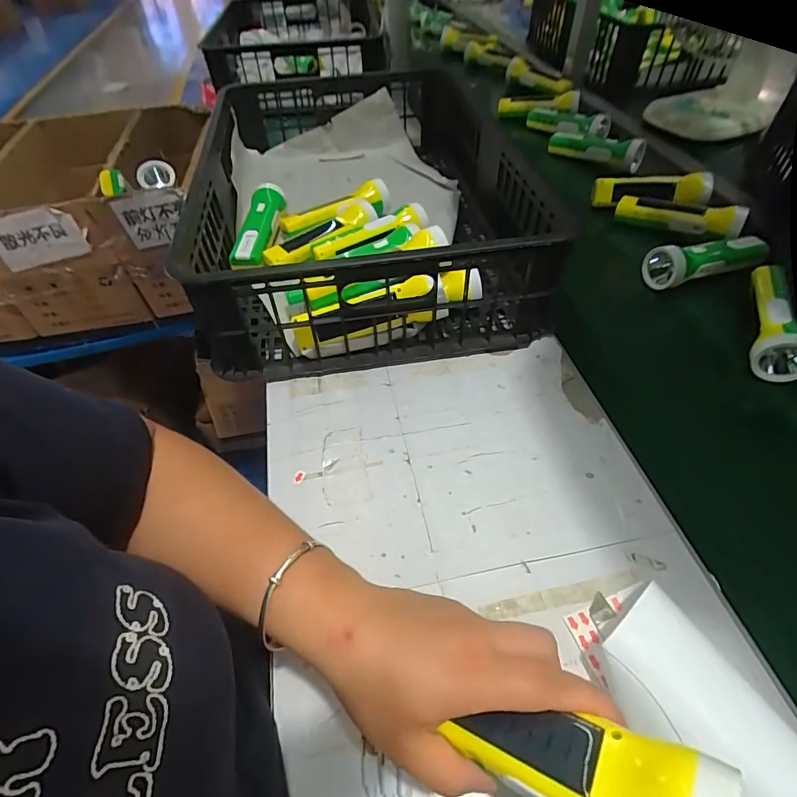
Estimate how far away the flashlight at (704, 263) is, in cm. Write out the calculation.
Edge pixels: (641, 276), (766, 244)
Actual size ≈ 16.1 cm
Size in the image = √((766 - 641)² + (276 - 244)²) = 129 px
Focal length ≈ 460 px
Depth = focal length · actual size / size in the image = 460 · 16.1 / 129 = 57.4 cm
